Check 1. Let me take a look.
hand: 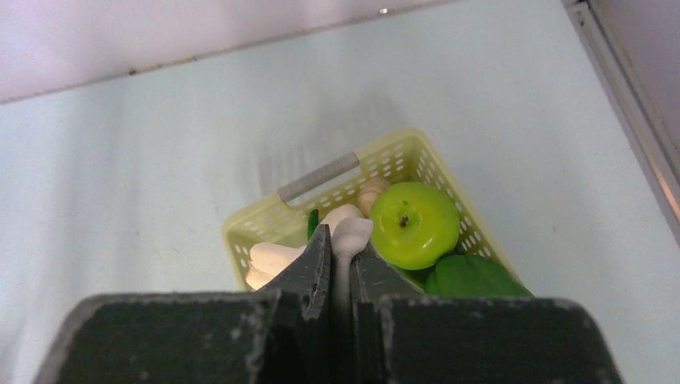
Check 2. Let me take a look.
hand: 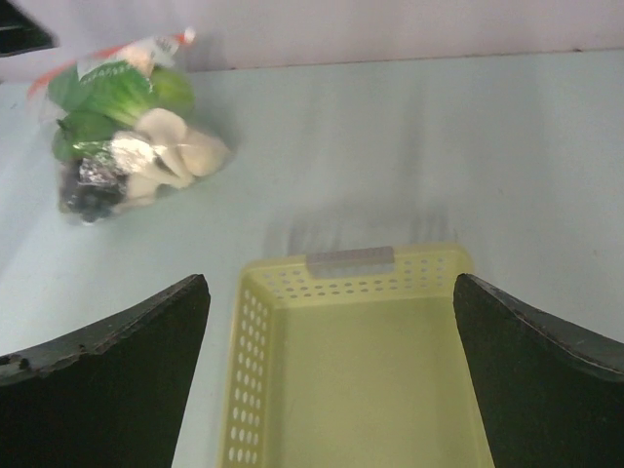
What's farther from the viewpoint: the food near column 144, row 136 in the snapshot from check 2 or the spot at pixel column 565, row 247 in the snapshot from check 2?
the food near column 144, row 136 in the snapshot from check 2
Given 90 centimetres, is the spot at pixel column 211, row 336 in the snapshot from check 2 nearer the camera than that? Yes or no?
yes
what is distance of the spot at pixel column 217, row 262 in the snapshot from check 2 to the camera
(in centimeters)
about 50.6 centimetres
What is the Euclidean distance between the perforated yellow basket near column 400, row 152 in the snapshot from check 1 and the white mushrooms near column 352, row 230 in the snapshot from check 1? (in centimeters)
about 22.9 centimetres
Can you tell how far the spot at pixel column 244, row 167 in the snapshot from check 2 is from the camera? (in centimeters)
about 57.8 centimetres
